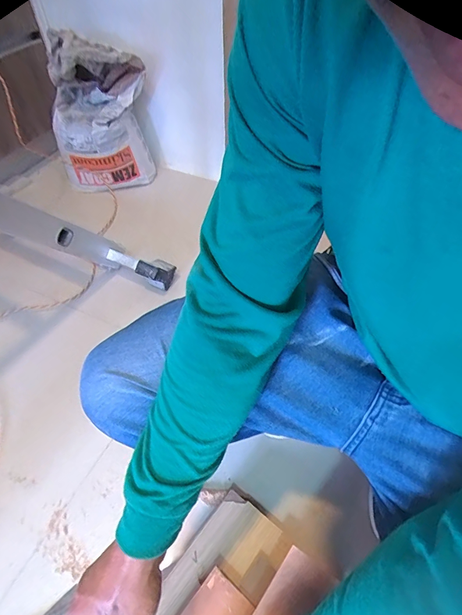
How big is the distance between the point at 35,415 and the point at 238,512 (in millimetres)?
388

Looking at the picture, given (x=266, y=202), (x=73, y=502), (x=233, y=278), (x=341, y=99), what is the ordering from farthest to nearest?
1. (x=73, y=502)
2. (x=233, y=278)
3. (x=266, y=202)
4. (x=341, y=99)

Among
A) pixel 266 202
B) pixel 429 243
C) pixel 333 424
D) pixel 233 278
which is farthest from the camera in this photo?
pixel 333 424

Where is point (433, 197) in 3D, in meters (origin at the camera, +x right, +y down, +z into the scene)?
(0.123, -0.067, 0.224)

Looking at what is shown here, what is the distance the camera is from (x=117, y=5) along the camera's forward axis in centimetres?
89.1

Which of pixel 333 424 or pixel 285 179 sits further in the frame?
pixel 333 424

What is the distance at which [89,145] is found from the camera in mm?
960

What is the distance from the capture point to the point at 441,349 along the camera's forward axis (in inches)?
10.88

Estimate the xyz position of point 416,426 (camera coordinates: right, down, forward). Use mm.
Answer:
(169, 109, 335)

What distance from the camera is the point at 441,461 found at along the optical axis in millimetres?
321

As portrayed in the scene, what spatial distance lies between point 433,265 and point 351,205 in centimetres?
7.0

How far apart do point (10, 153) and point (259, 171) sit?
102.3cm

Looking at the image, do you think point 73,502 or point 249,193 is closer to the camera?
point 249,193

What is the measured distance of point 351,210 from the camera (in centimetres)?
26.9

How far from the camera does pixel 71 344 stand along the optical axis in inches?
29.85

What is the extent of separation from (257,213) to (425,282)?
0.13 m

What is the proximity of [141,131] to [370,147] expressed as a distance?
0.97 m

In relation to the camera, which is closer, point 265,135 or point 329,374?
point 265,135

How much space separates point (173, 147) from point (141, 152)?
0.09 metres

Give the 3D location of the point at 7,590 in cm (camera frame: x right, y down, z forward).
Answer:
(-30.9, 39.2, 51.0)

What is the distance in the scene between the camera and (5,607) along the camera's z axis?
19.61 inches

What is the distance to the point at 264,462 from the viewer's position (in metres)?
0.61

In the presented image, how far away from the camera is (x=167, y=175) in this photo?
118.4 centimetres
